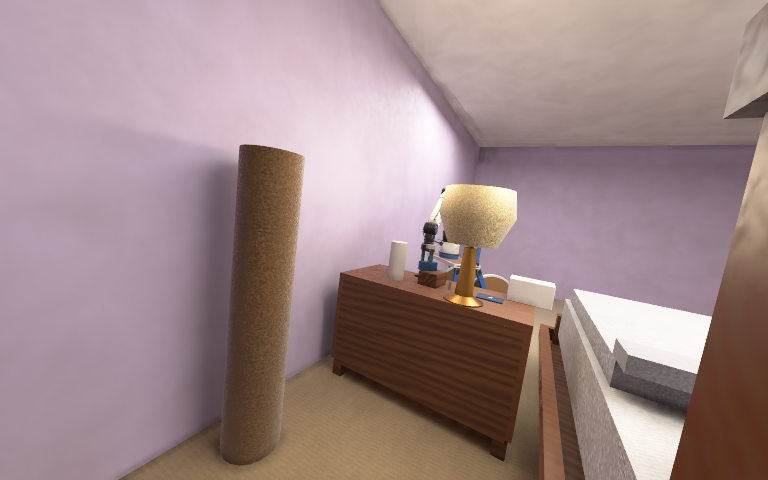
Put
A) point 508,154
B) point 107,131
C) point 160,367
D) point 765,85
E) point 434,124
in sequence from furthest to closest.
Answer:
point 508,154
point 434,124
point 160,367
point 107,131
point 765,85

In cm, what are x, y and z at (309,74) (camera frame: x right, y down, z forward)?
(-42.2, -93.7, 152.5)

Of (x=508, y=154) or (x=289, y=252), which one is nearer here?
(x=289, y=252)

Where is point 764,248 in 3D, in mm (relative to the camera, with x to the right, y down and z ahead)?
(283, 6, 200)

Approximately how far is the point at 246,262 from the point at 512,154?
5.238 metres

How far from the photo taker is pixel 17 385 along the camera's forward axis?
0.798 m

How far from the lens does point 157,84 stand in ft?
3.161

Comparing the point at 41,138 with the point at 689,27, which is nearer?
the point at 41,138

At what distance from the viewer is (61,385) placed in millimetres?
876

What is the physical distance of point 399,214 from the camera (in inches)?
109.11

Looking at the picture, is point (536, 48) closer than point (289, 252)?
No

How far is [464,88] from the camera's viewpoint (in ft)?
10.026

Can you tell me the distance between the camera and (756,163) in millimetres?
223

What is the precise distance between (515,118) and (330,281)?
135.41 inches

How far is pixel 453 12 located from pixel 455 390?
8.254 ft

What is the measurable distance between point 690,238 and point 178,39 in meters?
6.036

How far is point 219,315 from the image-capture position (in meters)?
1.296

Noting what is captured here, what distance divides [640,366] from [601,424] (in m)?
0.220

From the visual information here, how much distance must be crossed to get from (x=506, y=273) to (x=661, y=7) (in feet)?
13.439

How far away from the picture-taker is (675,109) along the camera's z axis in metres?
2.940

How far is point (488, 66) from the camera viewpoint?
2572mm

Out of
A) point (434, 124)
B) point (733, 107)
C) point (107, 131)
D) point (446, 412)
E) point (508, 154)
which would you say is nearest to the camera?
point (733, 107)

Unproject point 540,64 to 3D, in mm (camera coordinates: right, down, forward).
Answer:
(1419, -1592, 2441)
